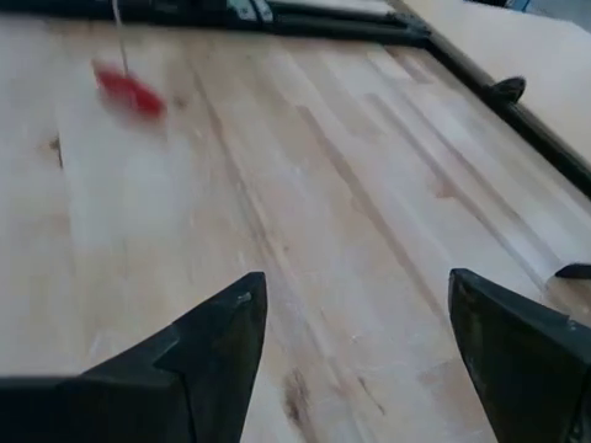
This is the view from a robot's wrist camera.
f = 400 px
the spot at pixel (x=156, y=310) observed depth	10 inches.
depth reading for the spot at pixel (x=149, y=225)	11 inches.
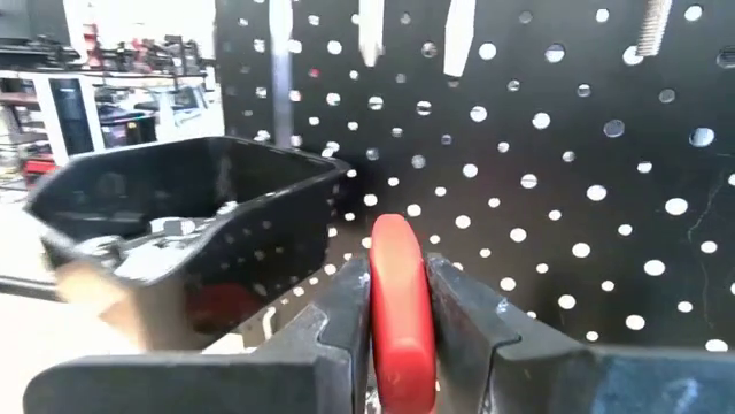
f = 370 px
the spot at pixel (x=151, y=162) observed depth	8 inches.
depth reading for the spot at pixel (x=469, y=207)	7 inches.
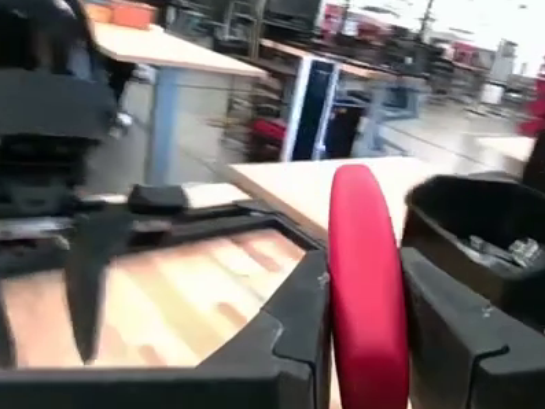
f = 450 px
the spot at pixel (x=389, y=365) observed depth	3 inches.
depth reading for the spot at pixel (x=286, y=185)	39 inches.
